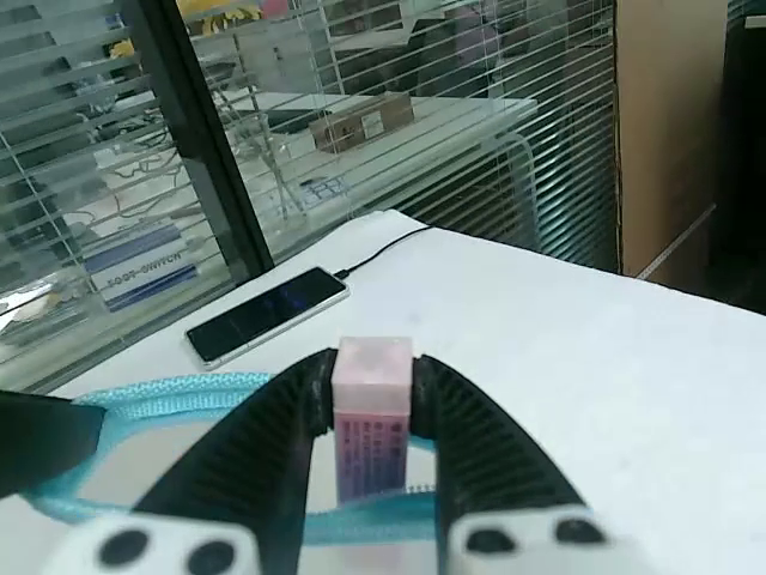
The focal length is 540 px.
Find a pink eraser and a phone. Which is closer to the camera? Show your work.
Pink eraser: pixel (374, 365), depth: about 12.7 cm
Phone: pixel (280, 308), depth: about 57.2 cm
Comparison: 12.7 < 57.2
Closer to the camera: pink eraser
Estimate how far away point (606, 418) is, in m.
0.373
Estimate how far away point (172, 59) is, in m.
0.599
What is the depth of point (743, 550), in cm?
28.3
